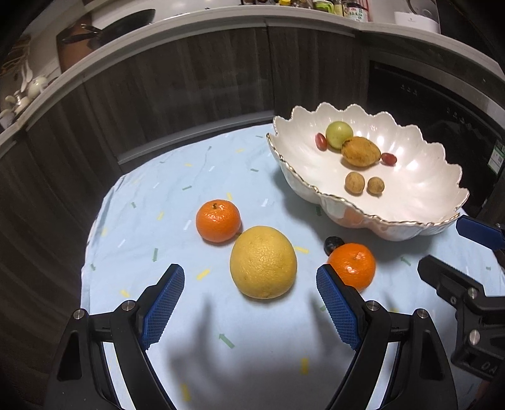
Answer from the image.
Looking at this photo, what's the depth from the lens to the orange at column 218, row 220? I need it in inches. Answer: I'd say 7.3 in.
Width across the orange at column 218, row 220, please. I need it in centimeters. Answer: Around 4.7 cm across.
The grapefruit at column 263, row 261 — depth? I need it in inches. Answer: Maybe 5.2 in.
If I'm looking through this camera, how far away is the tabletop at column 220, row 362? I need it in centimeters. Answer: It's 12.1 cm away.
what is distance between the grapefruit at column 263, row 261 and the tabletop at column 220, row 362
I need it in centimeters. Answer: I'd say 9.3 cm.
